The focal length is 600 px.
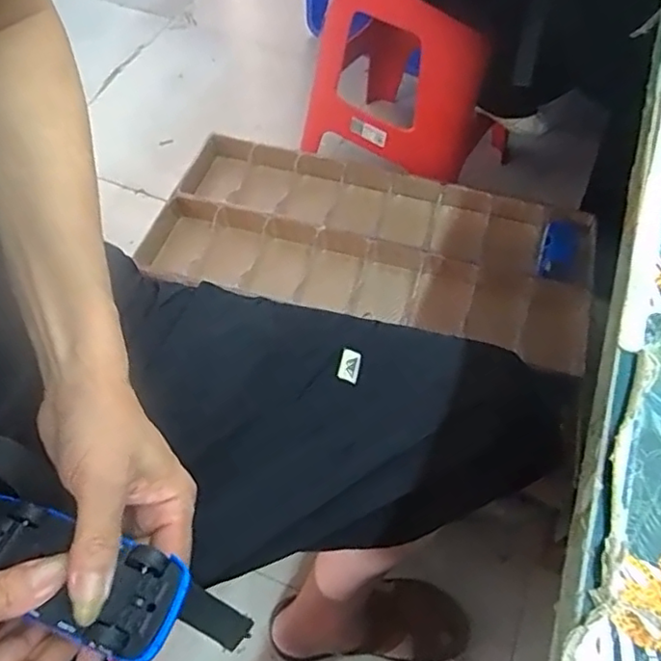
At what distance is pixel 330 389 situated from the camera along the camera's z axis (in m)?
0.440

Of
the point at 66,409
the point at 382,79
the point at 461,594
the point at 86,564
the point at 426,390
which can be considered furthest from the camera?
the point at 382,79

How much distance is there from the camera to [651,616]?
7.23 inches

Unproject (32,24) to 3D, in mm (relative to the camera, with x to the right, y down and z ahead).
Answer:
(-178, -183, 357)

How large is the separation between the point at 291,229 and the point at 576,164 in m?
0.765

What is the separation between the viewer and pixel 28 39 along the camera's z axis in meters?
0.354

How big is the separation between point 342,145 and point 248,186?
0.422m

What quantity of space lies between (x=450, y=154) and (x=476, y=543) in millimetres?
662

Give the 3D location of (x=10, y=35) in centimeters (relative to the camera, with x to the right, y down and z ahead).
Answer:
(-18.6, -17.1, 34.6)

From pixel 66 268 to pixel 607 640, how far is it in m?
0.321

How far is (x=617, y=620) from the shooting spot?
0.183 m

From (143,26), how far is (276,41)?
0.586 meters

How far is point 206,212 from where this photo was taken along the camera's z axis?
37.04 inches

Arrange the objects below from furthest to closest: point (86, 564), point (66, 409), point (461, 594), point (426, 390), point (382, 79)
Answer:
point (382, 79) > point (461, 594) > point (426, 390) > point (66, 409) > point (86, 564)

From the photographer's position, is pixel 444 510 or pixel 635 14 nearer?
pixel 444 510

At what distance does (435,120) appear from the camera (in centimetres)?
101.2

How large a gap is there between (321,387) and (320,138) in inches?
35.17

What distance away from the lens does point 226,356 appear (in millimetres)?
434

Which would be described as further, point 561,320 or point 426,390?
point 561,320

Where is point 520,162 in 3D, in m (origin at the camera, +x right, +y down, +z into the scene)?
(0.449, -0.397, 1.409)

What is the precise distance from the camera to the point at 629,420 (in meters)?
0.216

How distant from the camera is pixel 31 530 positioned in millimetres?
323

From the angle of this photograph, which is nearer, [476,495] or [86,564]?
[86,564]
